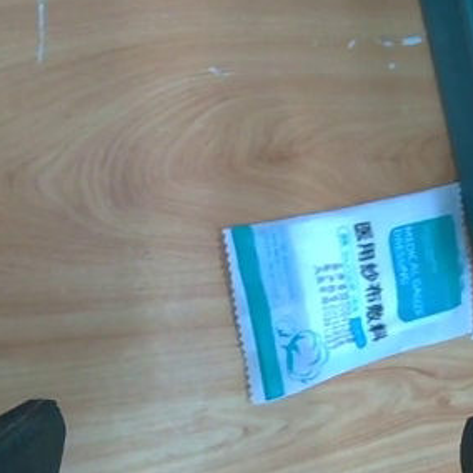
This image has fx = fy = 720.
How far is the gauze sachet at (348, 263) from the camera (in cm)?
25.8
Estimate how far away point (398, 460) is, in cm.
27.9
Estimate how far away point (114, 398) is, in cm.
22.4
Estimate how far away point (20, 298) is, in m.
0.208
